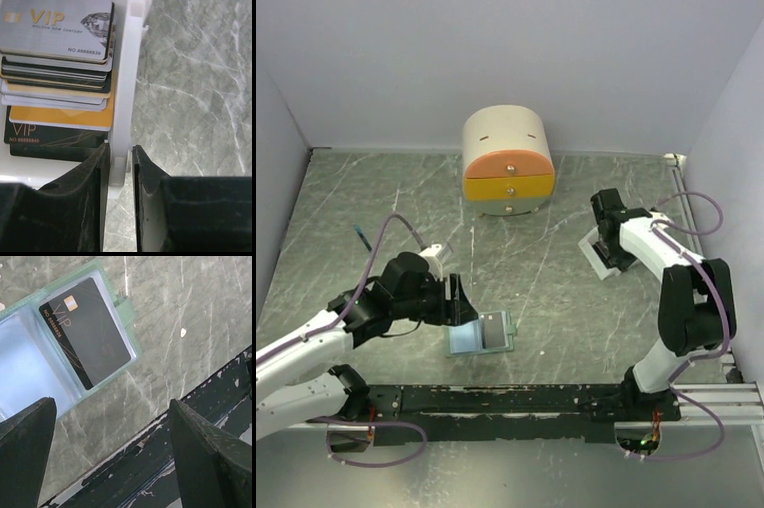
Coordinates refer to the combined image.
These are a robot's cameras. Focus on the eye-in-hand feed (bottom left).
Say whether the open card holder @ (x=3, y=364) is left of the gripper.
Yes
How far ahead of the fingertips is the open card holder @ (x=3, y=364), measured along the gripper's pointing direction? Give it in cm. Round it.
7 centimeters
